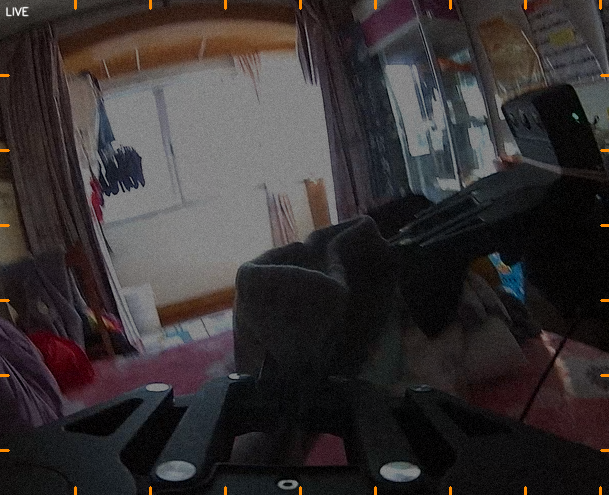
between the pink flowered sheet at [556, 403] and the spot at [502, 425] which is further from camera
the pink flowered sheet at [556, 403]
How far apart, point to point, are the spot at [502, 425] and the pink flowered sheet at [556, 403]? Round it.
0.6 m
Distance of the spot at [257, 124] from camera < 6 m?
yes
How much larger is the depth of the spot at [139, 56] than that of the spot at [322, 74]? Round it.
0.5 m
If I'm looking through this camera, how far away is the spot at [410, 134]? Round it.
2.1 m
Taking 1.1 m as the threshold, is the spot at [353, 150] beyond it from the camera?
yes
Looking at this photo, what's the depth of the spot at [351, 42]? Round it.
2.2 m
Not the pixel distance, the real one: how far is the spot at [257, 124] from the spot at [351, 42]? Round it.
1.5 m
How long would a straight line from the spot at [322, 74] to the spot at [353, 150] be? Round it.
0.5 m
